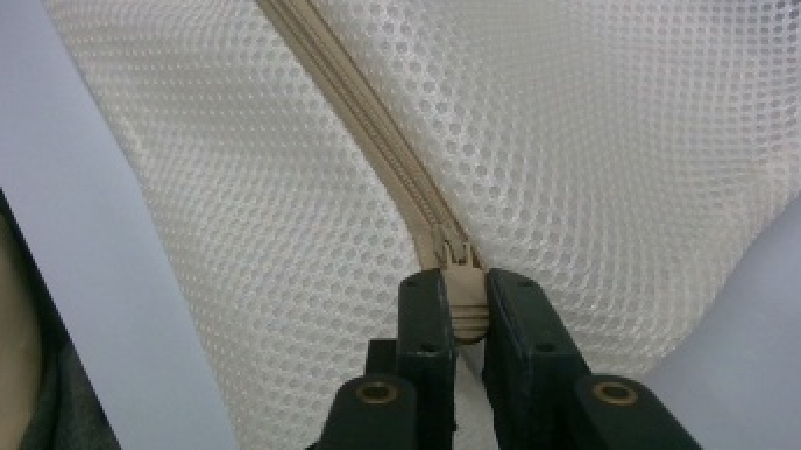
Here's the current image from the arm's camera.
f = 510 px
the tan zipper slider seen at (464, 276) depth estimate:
0.095 m
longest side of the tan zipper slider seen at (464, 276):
0.022 m
